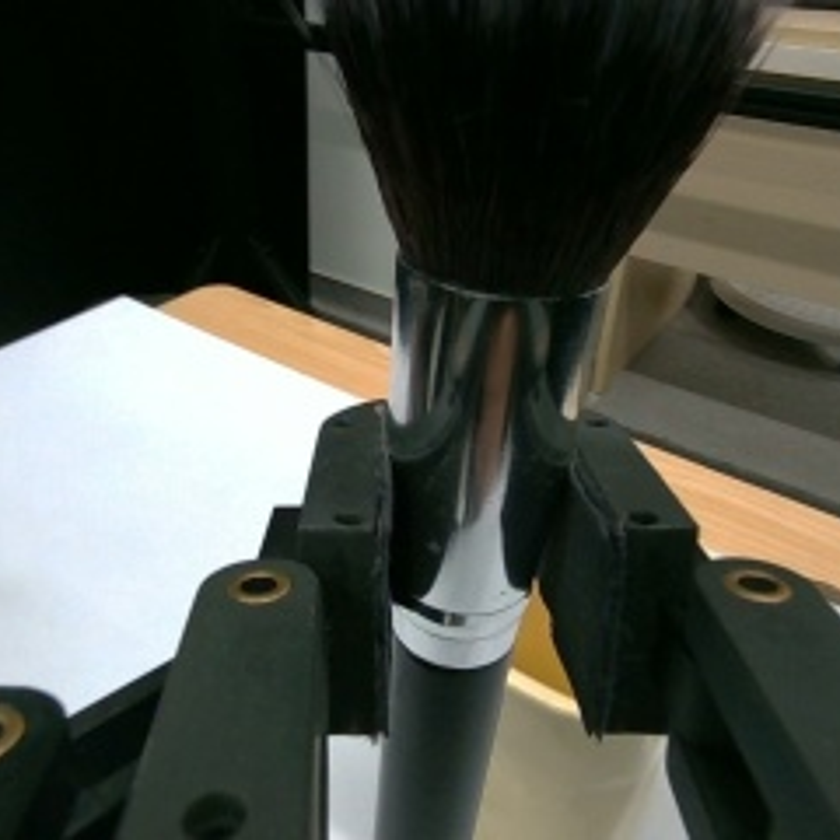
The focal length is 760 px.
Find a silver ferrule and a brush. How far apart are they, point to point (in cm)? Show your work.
Silver ferrule: at (488, 348), depth ≈ 7.6 cm
Brush: at (540, 106), depth ≈ 5.8 cm
Gap in the image plane ≈ 1.7 cm
Depth gap = 7.6 - 5.8 = 1.8 cm
Total distance = √(gap in the image plane² + depth gap²) = √(1.7² + 1.8²) = 2.5 cm
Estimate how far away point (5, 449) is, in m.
0.464
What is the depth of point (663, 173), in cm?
6.6
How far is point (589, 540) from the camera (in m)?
0.081
